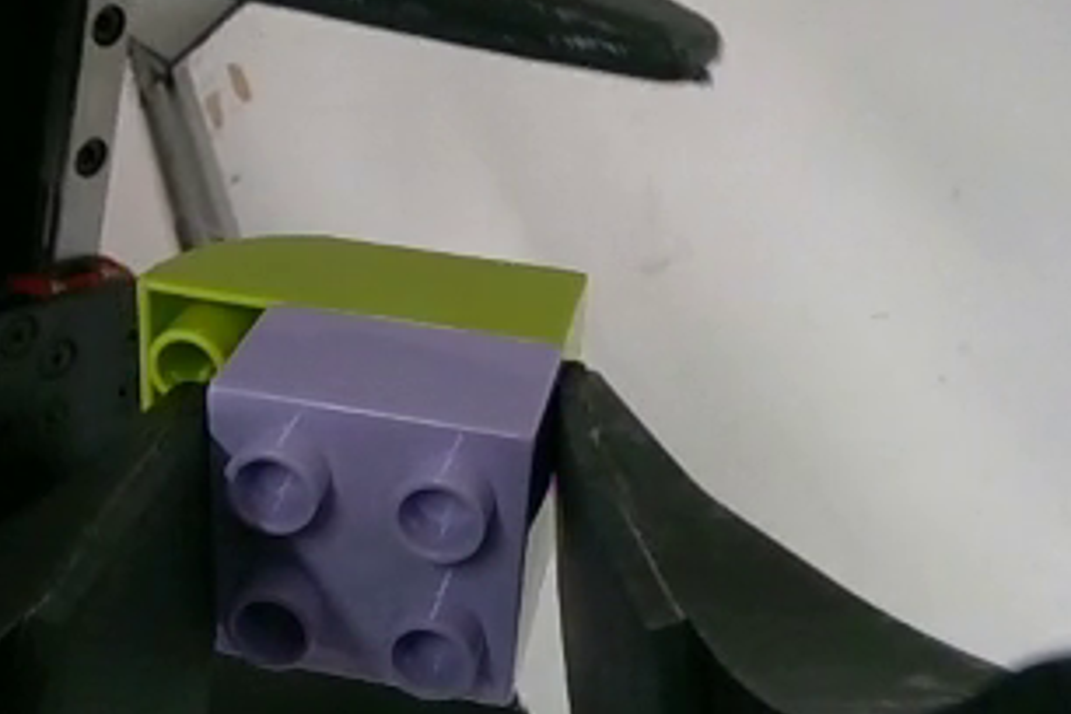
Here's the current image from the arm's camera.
<question>Along the camera's left-right direction, which way would the yellow-green lego at (204,295) have to move to get farther from the purple lego at (376,442): left or right?</question>
<answer>left</answer>
<question>After a horizontal flip of the image, would the yellow-green lego at (204,295) sit on the left side of the purple lego at (376,442)?</question>
<answer>no</answer>
